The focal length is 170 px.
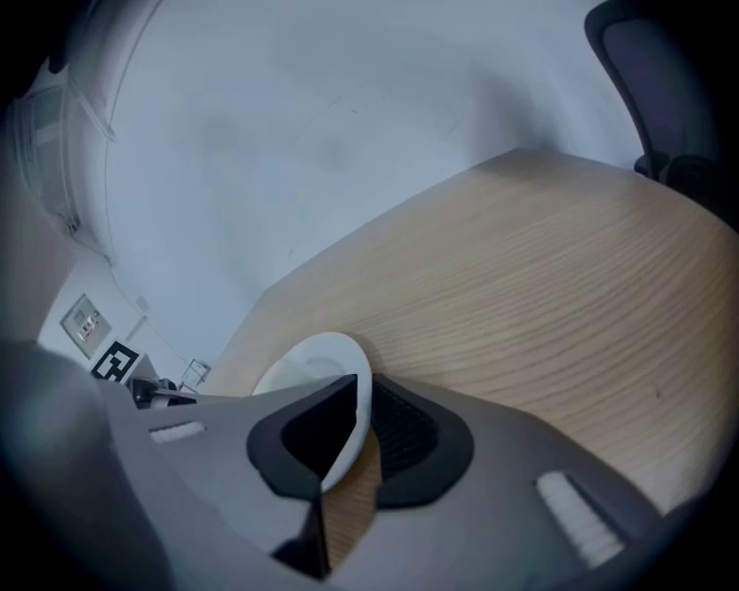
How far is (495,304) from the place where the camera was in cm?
12.1

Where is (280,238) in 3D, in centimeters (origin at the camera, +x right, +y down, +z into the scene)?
(-27.1, -16.6, 50.0)

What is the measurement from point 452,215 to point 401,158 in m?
0.212

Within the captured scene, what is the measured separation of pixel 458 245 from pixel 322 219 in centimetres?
37.6

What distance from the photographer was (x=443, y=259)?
190 millimetres

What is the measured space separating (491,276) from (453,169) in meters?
0.339

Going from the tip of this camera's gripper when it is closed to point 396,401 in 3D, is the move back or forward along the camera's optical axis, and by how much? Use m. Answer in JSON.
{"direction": "back", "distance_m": 0.030}

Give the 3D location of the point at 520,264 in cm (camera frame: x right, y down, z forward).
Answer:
(13.9, -2.4, 12.7)

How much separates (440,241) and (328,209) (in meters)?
0.331

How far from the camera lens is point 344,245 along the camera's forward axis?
42.1 cm

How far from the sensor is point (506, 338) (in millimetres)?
100

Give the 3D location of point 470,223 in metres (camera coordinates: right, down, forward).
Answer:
(0.138, -0.090, 0.203)

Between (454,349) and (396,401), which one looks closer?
(396,401)

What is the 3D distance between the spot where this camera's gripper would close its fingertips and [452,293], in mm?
111

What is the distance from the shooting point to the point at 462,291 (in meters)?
0.148

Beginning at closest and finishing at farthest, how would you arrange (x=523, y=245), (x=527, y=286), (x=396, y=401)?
(x=396, y=401)
(x=527, y=286)
(x=523, y=245)

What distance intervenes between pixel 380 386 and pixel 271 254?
1.907 ft

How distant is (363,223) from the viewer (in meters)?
0.447

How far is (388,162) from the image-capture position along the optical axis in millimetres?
342

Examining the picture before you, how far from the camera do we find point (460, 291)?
0.490 ft

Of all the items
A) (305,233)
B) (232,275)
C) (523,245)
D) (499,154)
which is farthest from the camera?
(232,275)

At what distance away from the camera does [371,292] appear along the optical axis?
22.7 cm

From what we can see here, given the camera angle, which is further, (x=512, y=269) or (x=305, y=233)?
(x=305, y=233)

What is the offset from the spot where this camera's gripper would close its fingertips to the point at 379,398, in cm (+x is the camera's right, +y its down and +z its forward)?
(1.4, 1.0, -1.3)

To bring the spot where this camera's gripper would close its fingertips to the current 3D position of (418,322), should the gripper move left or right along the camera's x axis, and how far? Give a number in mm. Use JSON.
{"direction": "right", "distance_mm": 55}

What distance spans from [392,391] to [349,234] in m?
0.438

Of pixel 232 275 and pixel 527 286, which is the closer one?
pixel 527 286
